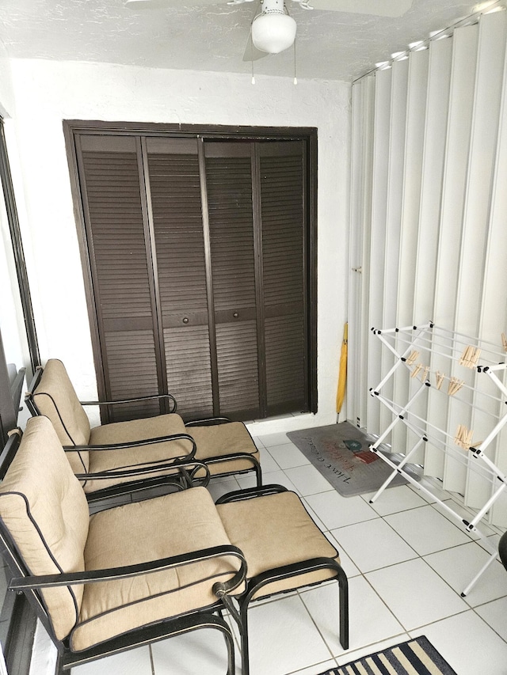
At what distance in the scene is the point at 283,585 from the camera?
1752mm

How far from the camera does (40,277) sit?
2.91m

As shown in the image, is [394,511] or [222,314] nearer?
[394,511]

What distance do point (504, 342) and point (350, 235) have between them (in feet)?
5.38

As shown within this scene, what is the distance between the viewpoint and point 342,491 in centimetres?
288

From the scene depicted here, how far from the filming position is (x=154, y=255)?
123 inches

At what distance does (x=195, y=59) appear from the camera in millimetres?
2736

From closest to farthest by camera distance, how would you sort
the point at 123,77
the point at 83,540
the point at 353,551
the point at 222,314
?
the point at 83,540, the point at 353,551, the point at 123,77, the point at 222,314

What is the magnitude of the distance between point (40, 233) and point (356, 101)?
238 centimetres

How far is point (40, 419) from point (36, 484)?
1.54 ft

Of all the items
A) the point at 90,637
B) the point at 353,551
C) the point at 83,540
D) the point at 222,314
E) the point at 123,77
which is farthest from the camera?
the point at 222,314

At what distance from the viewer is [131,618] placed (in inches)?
59.7

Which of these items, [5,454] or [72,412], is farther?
[72,412]

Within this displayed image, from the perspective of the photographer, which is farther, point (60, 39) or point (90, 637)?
point (60, 39)

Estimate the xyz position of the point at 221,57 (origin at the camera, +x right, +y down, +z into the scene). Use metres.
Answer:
(-0.19, -1.69, 2.71)

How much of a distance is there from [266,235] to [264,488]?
1.88 meters

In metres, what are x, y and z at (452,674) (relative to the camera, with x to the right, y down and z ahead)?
(0.77, 1.30, 1.73)

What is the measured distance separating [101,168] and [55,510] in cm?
222

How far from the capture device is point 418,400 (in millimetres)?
2961

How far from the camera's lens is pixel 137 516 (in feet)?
6.41

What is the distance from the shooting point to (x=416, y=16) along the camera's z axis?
2.25m

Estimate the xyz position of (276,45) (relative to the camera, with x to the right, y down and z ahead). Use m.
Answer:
(0.08, -1.06, 1.63)

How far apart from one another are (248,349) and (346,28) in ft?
6.99
